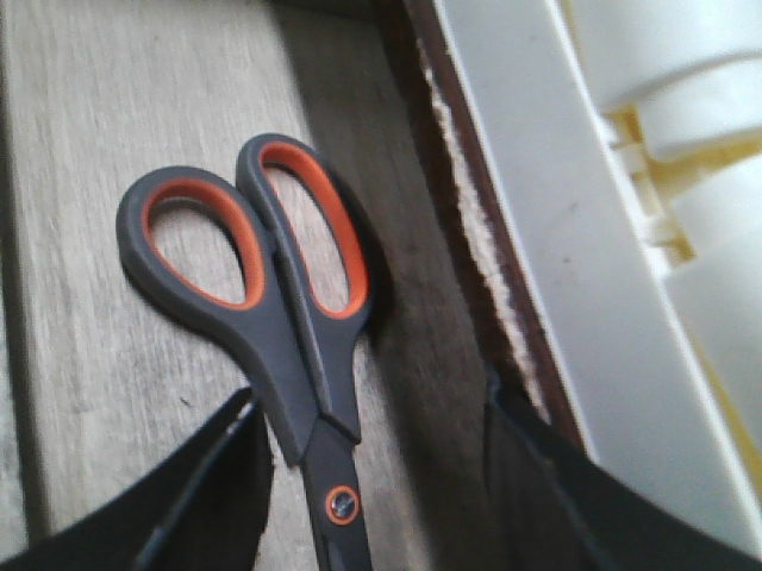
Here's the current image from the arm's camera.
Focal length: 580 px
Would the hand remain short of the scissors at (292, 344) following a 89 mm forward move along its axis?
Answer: no
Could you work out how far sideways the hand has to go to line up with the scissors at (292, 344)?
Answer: left: 2.7 cm
